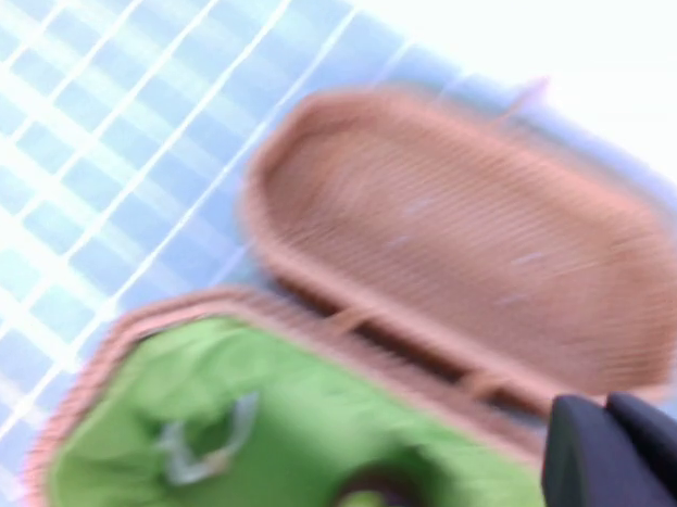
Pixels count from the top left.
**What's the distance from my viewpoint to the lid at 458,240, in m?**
0.474 m

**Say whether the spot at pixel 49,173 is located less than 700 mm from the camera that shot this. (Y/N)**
Y

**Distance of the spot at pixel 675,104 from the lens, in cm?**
49.1 cm

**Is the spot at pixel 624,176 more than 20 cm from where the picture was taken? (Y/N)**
Y

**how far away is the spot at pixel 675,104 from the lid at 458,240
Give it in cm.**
19.0 cm

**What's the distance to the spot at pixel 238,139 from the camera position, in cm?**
50.1 cm

